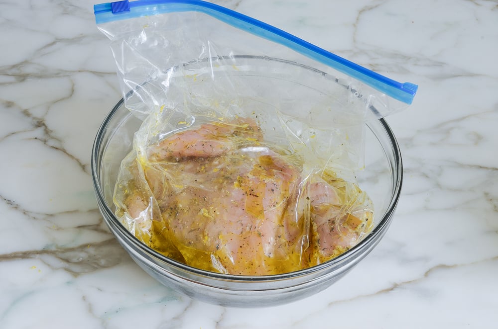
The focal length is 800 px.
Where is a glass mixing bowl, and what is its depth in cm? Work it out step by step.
Pixel: (248, 286)
Edges: (101, 211), (390, 216)
Apparent size = √((390 − 101)² + (216 − 211)²) = 289 px
Actual size ≈ 24.3 cm
Distance = focal length × actual size / apparent size = 800 × 24.3 / 289 = 67.3 cm
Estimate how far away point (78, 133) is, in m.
0.882
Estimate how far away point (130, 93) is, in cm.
75.0
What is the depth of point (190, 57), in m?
0.772
